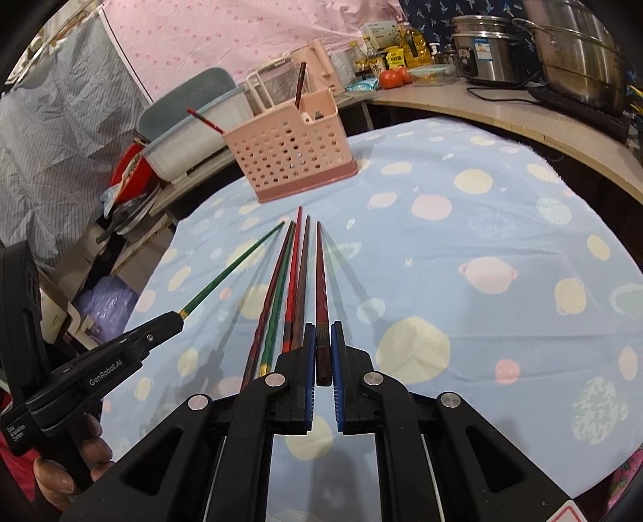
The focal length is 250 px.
Work out how far point <263, 479> is from the camera's viewpoint. Give it in inches. approximately 1.7 inches
What's the camera depth reading for point <196, 312> (inches)? approximately 11.1 inches
does point <352, 316> sit closer to the lens than point <196, 229> does yes
Find the depth of point <487, 292>. Give it in inches. approximately 6.5 inches
